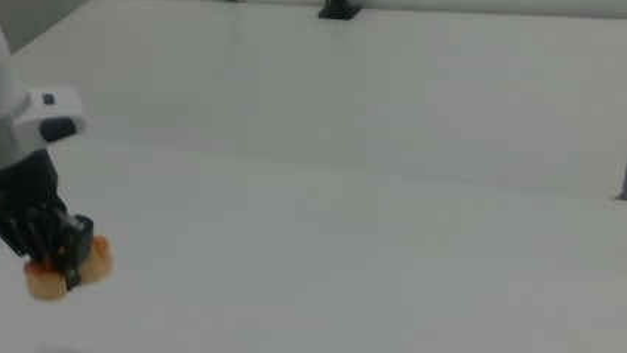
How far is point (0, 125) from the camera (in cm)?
81.0
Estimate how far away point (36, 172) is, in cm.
86.0
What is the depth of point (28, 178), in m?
0.855
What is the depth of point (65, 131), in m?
0.841
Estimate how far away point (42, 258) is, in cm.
95.3
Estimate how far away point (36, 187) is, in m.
0.864
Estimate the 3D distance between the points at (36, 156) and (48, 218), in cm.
6.8
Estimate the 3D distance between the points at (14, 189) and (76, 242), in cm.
8.2
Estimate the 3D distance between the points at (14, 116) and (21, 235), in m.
0.155
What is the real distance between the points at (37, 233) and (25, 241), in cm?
3.0
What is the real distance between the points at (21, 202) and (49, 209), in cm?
3.1
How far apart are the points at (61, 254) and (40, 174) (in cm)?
10.5
